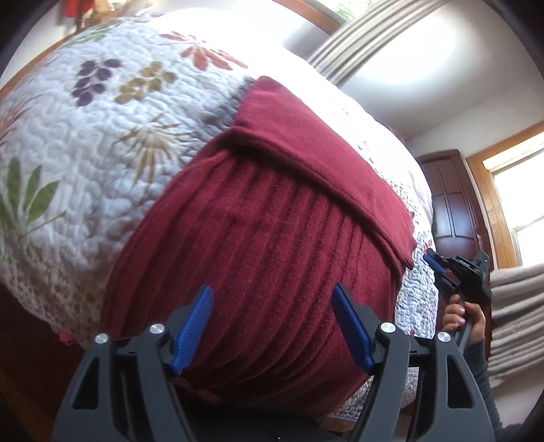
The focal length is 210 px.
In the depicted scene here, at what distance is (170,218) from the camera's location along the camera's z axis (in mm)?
155

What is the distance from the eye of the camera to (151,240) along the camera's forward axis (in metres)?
0.147

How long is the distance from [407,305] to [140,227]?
600 mm

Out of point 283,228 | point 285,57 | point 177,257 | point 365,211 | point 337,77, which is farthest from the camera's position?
point 337,77

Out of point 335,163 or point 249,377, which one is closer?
point 249,377

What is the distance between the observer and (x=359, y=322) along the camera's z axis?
0.081 m

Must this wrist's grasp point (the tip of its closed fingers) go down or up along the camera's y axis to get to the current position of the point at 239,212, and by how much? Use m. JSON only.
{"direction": "up", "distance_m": 0.051}

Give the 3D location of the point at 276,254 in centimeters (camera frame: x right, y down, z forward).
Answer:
(0.3, 2.2, 18.7)

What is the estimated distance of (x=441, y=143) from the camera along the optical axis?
128.7 centimetres

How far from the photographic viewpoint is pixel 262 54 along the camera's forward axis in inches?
28.49

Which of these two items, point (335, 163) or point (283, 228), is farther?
point (335, 163)

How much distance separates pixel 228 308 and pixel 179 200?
0.323 ft

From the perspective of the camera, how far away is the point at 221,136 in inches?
7.81

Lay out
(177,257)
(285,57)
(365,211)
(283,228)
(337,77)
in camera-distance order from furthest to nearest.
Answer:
(337,77) > (285,57) > (365,211) > (283,228) > (177,257)

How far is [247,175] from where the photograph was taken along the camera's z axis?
198 millimetres

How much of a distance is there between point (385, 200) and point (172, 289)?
1.124 feet

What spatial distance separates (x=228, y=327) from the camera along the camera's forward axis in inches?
6.44

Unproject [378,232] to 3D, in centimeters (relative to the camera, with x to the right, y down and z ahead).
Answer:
(15.3, 0.3, 27.3)

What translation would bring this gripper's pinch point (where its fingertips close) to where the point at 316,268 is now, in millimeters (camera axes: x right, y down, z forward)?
(44, 3, 72)

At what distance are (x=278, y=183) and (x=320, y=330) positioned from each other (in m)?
0.159

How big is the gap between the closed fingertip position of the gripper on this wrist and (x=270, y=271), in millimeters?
52

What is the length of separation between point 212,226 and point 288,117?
195 mm

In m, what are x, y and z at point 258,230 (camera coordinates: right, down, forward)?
(-0.012, -0.001, 0.185)

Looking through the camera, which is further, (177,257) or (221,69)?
(221,69)

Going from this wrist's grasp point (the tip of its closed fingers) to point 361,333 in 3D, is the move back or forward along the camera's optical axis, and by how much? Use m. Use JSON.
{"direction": "back", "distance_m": 0.056}

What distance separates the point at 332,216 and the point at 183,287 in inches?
6.71

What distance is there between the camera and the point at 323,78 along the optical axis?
0.908 m
